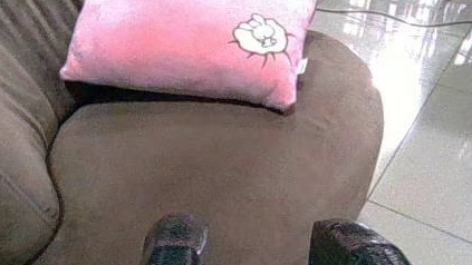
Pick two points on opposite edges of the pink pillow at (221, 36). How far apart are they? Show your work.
Physical size ~ 35.9 cm
Endpoints: (83, 5), (301, 55)
Size in pixels = sqrt((301 - 83)**2 + (55 - 5)**2) = 224 px
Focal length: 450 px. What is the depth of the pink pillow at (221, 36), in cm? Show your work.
Depth = focal length * physical size / size in pixels = 450 * 35.9 / 224 = 72.1 cm
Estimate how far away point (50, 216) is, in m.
0.605
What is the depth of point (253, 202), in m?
0.614
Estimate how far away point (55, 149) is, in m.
0.750
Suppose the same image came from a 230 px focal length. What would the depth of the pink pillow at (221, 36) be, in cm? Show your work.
Depth = focal length * physical size / size in pixels = 230 * 35.9 / 224 = 36.9 cm
